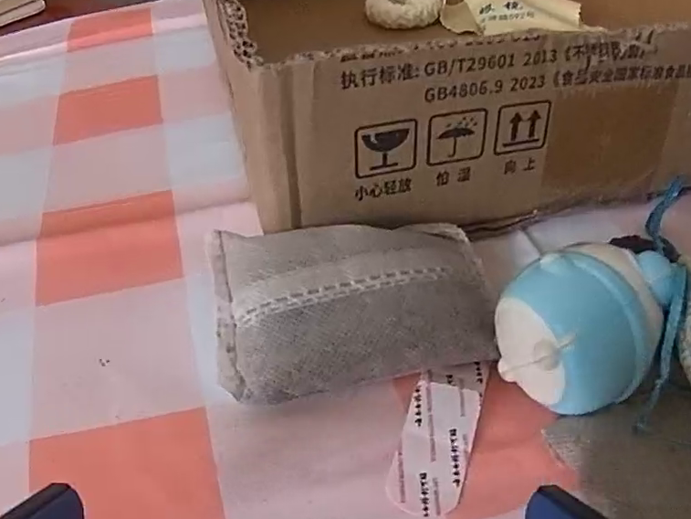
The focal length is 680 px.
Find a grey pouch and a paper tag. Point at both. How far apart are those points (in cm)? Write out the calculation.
Grey pouch: pixel (349, 311), depth ≈ 19.6 cm
Paper tag: pixel (435, 439), depth ≈ 18.5 cm
Gap across the image ≈ 4.3 cm
Depth gap = 19.6 - 18.5 = 1.1 cm
Distance = √(gap across the image² + depth gap²) = √(4.3² + 1.1²) = 4.4 cm
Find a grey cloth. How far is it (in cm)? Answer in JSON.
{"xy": [659, 484], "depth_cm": 15.2}
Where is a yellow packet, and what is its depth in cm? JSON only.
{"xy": [504, 6], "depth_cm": 31.7}
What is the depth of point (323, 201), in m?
0.21
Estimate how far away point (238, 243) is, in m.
0.21
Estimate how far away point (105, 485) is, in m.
0.18
